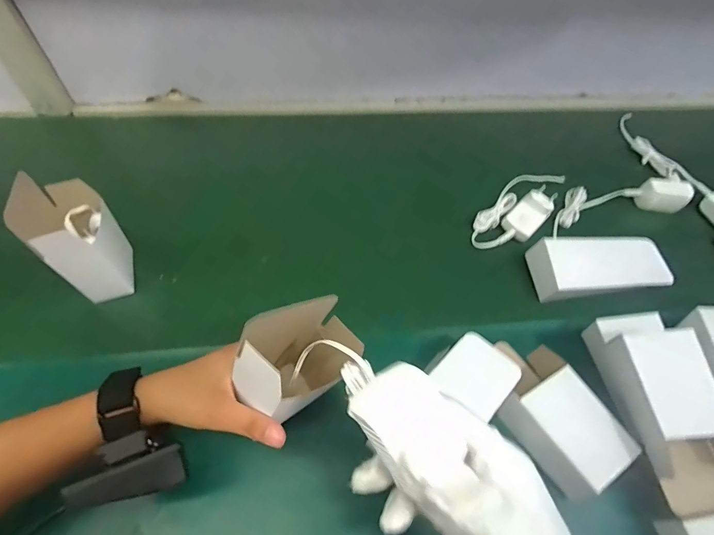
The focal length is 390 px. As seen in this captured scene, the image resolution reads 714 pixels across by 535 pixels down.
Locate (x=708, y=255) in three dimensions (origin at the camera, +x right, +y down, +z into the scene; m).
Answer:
(0.461, -0.016, 0.518)

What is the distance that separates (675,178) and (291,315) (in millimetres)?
596

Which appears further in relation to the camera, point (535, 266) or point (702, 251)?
point (702, 251)

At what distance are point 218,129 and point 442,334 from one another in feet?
1.679

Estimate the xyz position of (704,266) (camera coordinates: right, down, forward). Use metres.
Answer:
(0.444, -0.002, 0.503)

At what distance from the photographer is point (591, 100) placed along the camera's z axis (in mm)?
705

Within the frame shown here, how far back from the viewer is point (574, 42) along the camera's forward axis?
71.6 cm

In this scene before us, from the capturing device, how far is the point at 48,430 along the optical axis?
0.889 feet

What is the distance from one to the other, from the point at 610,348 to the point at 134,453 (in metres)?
0.408

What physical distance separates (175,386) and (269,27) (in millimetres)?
598

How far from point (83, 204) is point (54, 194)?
25 mm

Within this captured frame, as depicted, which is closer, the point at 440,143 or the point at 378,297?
the point at 378,297

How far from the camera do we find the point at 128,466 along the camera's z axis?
260 mm

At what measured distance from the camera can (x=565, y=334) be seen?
0.444 meters

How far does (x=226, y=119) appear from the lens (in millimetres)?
663

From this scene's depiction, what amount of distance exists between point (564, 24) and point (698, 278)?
49.8 cm

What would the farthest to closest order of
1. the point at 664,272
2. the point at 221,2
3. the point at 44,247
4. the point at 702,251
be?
the point at 221,2 > the point at 702,251 > the point at 664,272 > the point at 44,247

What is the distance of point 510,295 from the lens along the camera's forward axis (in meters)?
0.518

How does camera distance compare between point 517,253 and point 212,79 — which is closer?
point 517,253

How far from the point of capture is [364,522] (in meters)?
0.342

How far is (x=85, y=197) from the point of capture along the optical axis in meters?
0.398

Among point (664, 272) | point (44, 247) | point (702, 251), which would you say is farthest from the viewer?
point (702, 251)

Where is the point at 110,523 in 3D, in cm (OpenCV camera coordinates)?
(-20.3, 21.1, 32.5)
